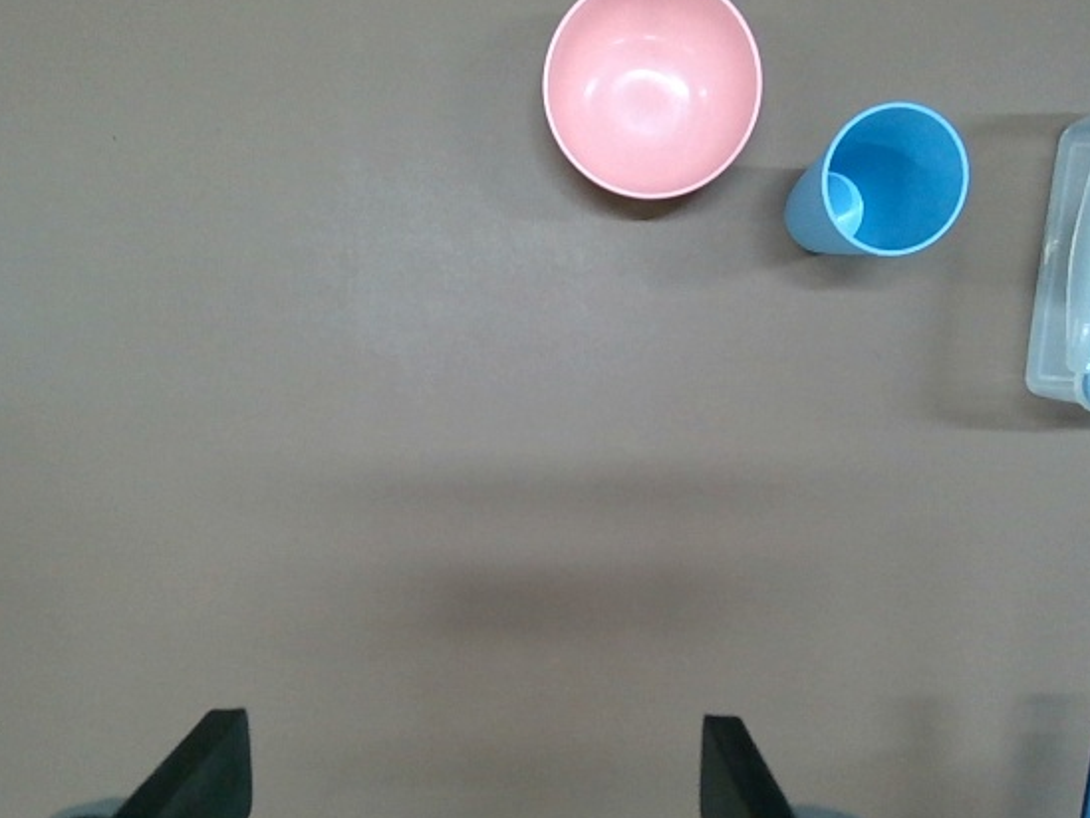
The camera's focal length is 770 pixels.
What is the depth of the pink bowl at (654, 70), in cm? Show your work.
True size ≈ 13.4 cm
Opposite edges: (543, 85), (761, 85)
Apparent size = 761 - 543 = 218 px
Depth = focal length · true size / apparent size = 770 · 13.4 / 218 = 47.3 cm
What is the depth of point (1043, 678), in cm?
57.8
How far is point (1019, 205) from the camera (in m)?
0.53
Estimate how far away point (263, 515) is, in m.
0.56
